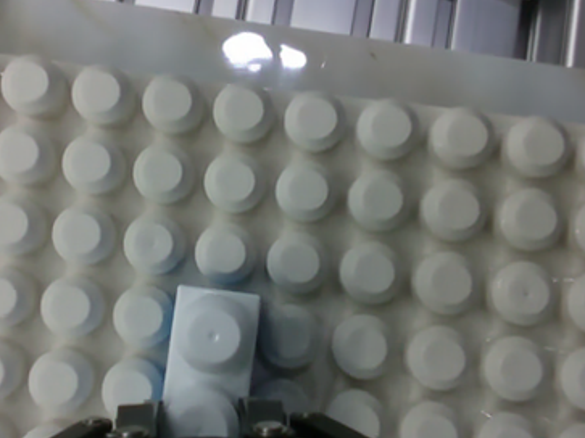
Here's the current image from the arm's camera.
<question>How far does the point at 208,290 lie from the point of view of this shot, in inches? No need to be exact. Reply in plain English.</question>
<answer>Around 10 in.</answer>
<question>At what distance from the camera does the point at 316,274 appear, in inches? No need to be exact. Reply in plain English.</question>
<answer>The depth is 12 in.</answer>
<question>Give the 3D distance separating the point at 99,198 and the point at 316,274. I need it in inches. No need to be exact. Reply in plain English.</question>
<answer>My estimate is 4 in.</answer>
